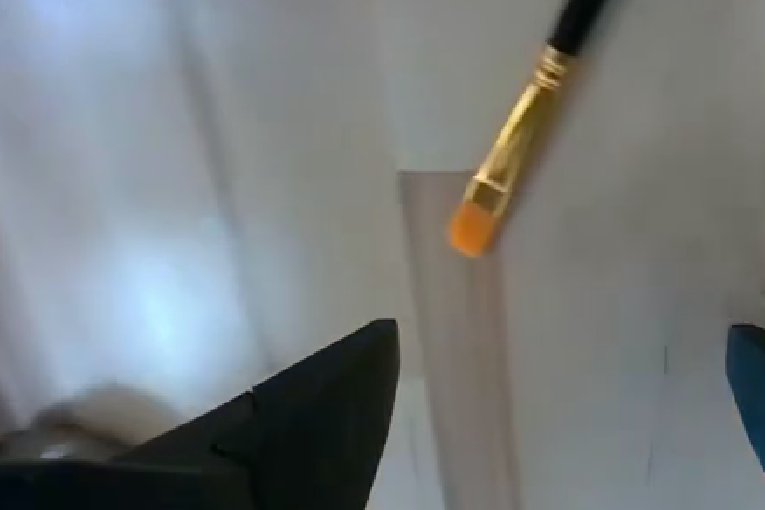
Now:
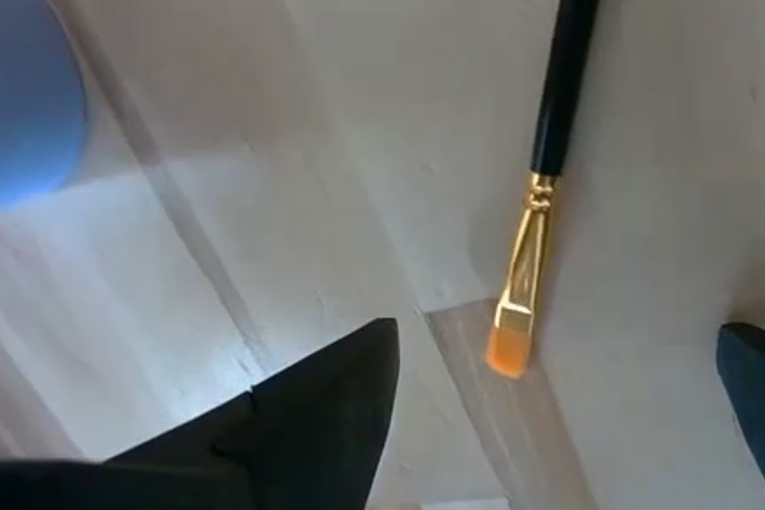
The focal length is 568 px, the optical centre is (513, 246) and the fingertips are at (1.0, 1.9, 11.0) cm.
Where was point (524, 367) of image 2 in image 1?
[484, 249]
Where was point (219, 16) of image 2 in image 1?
out of view
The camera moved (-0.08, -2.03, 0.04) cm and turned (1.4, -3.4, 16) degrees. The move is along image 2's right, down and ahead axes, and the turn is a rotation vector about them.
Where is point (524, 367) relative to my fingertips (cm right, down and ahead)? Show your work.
Match in image 1: (484, 249)
Lens distortion: small
Without the rotation = (484, 249) rotated by (-1.4, 3.4, -16) degrees = (521, 266)
Shift in y = 266 − 367 = -101 px
Pixels from centre = 266 − 246 = 20 px
Depth = (focal length × move down − pixels from centre × move ahead) / shift = (568 × (-2.03) − 20 × 0.04) / (-101) = (-1153.04 − 0.8) / (-101) = -1153.84 / (-101) = 11.4 cm
Right of the camera = (x − centre x) × depth / focal length = (524 − 513) × 11.4 / 568 = 0.2 cm
Down from the camera = (y − centre y) × depth / focal length = (367 − 246) × 11.4 / 568 = 2.4 cm
From the fingertips = (right, down, depth) − fingertips = (0.2, 2.4, 11.4) − (1.0, 1.9, 11.0) = (-0.8, 0.5, 0.4) cm
Between the fingers? yes
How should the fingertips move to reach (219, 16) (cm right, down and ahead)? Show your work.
Match in image 1: out of view, so can't triangulate
Estimated depth ≈ 9.9 cm
Right of the camera = (x − centre x) × depth / focal length = (219 − 513) × 9.9 / 568 = -5.1 cm
Down from the camera = (y − centre y) × depth / focal length = (16 − 246) × 9.9 / 568 = -4.0 cm
From the fingertips = (right, down, depth) − fingertips = (-5.1, -4.0, 9.9) − (1.0, 1.9, 11.0) = (-6.1, -5.9, -1.1) cm
Between the fingers? no
